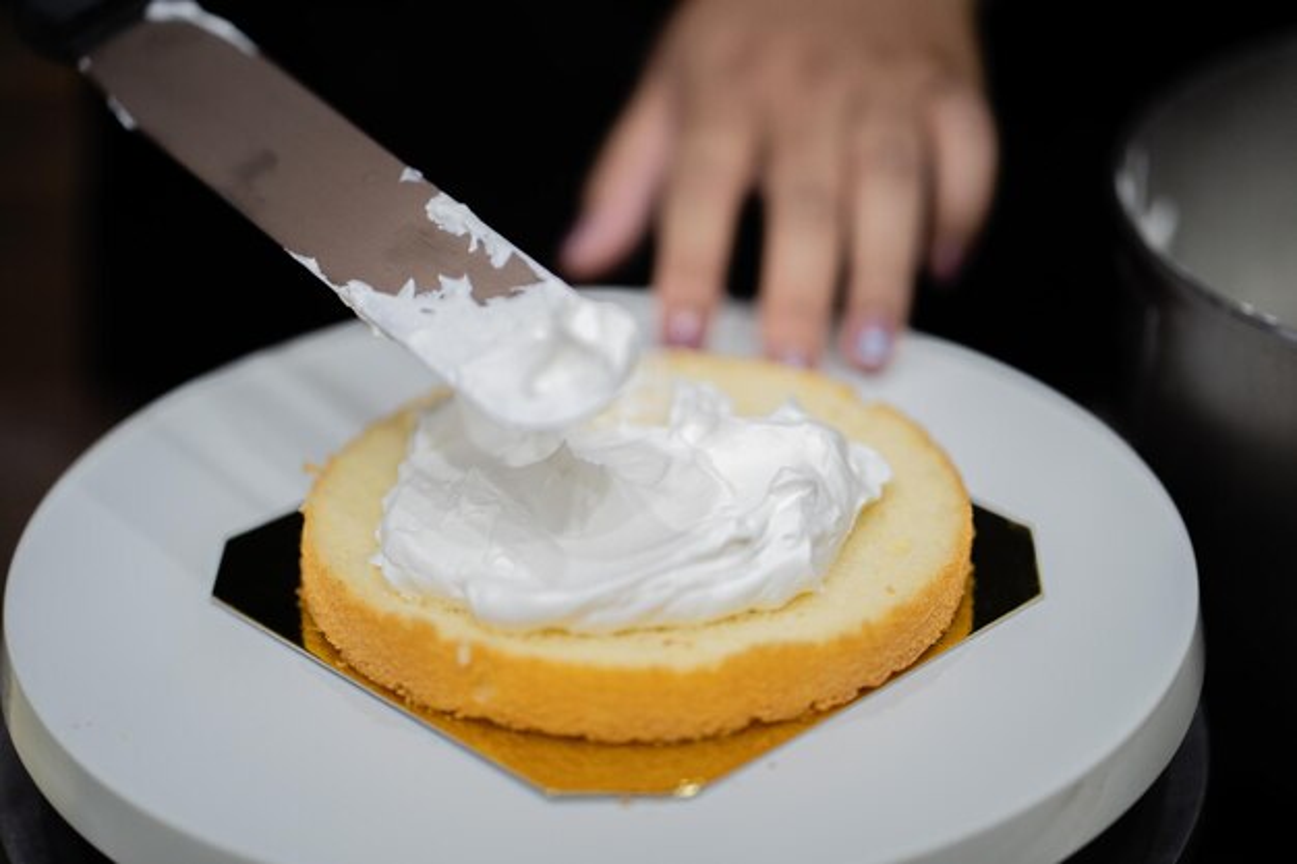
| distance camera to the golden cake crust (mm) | 544 |
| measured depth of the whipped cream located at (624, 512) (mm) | 569 |
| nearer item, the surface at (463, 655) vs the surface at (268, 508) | surface at (463, 655) |
